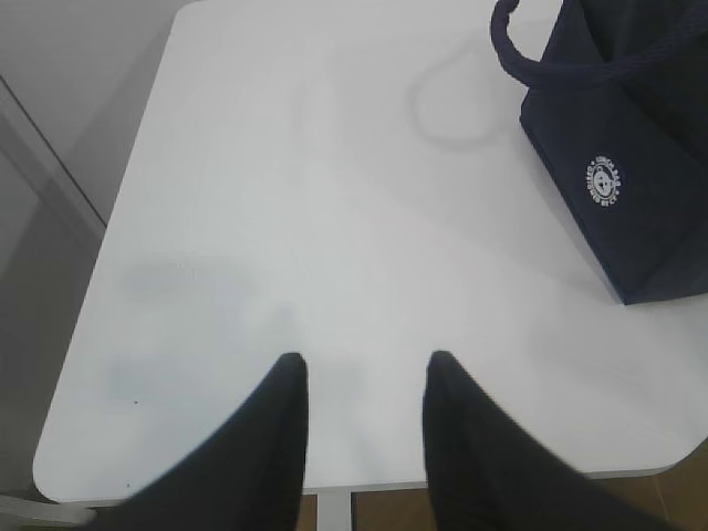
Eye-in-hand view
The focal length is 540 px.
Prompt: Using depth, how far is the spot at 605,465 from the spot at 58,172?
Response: 32.2 in

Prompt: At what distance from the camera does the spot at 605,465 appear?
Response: 12.8 in

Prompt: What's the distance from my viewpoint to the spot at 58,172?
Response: 32.7 in

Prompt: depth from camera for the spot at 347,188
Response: 18.8 in

